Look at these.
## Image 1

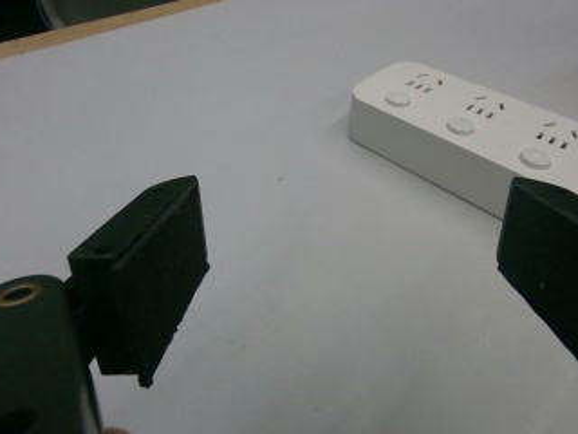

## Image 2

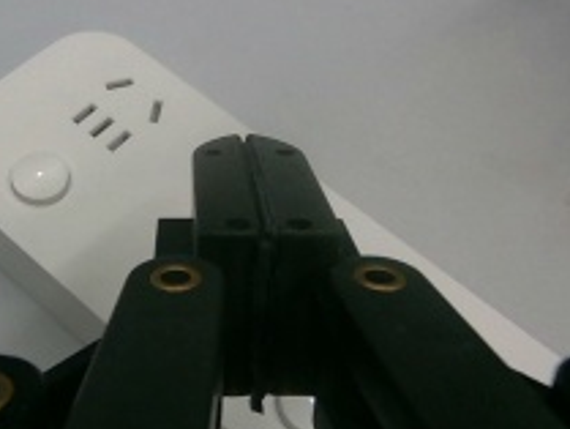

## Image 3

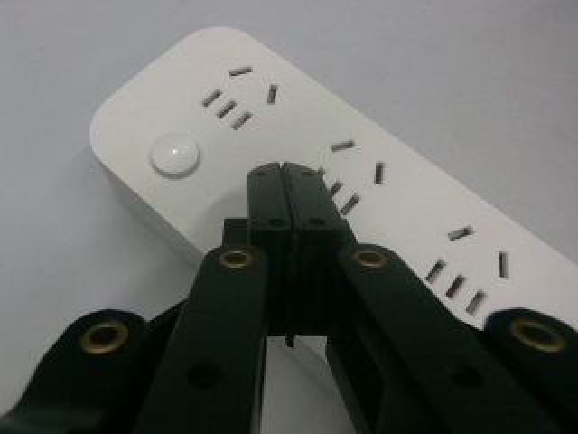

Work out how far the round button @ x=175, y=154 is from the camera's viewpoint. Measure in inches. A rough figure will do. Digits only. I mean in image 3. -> 4
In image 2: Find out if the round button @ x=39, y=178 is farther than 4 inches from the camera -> yes
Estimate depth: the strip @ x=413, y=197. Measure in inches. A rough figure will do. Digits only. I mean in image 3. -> 5
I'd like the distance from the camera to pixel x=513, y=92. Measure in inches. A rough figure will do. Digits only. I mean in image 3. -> 7
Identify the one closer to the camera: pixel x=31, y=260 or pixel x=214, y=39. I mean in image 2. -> pixel x=31, y=260
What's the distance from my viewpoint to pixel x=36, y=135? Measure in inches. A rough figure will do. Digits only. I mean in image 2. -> 6
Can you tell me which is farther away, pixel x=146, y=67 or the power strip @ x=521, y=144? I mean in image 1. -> pixel x=146, y=67
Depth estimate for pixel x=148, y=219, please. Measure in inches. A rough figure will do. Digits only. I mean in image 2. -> 6
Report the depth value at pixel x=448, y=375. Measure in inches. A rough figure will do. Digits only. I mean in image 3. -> 2
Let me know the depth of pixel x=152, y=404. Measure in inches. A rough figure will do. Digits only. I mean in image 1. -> 6
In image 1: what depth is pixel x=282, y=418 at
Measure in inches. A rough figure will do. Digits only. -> 6
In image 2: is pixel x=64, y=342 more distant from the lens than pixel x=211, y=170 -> yes
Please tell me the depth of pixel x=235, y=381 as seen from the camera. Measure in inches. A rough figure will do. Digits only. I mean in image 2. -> 3
